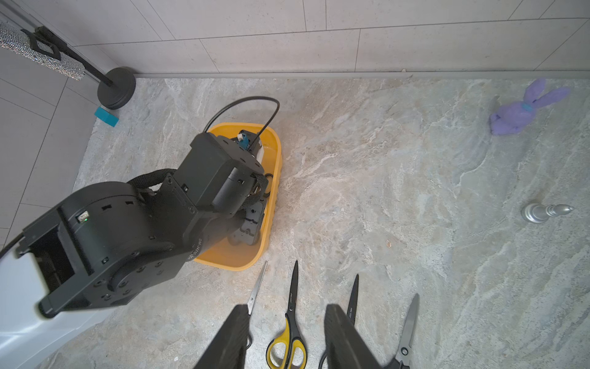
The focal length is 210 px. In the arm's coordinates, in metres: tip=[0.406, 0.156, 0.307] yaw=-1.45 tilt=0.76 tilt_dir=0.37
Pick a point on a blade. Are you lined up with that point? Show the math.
Blade: pixel (259, 281)
Where the gripper would land if lowered vertically: (324, 270)
Error right in the picture ≈ -0.124 m
Error up in the picture ≈ -0.020 m
Picture right, in the arm's axes = (cos(yaw), sin(yaw)) = (cos(-1.45), sin(-1.45)) = (0.121, -0.993)
Picture up, in the arm's axes = (-sin(yaw), cos(yaw)) = (0.993, 0.121)
Move = error right × picture right + error up × picture up = -0.124 × (0.121, -0.993) + (-0.020) × (0.993, 0.121) = (-0.035, 0.121) m
Goal = tip + move = (0.406, 0.156) + (-0.035, 0.121) = (0.371, 0.277) m
Length of the move = √((-0.035)² + 0.121²) = 0.126 m
Lined up (within 0.02 m)? 0.126 ≥ 0.02, so no
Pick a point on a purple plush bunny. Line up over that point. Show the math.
Purple plush bunny: pixel (515, 114)
Where the gripper would land if lowered vertically: (324, 270)
Error right in the picture ≈ 0.295 m
Error up in the picture ≈ 0.216 m
Picture right, in the arm's axes = (cos(yaw), sin(yaw)) = (cos(-1.45), sin(-1.45)) = (0.121, -0.993)
Picture up, in the arm's axes = (-sin(yaw), cos(yaw)) = (0.993, 0.121)
Move = error right × picture right + error up × picture up = 0.295 × (0.121, -0.993) + 0.216 × (0.993, 0.121) = (0.250, -0.267) m
Goal = tip + move = (0.406, 0.156) + (0.250, -0.267) = (0.656, -0.111) m
Length of the move = √(0.250² + (-0.267)²) = 0.366 m
Lined up before the move (within 0.02 m)? 0.366 ≥ 0.02, so no
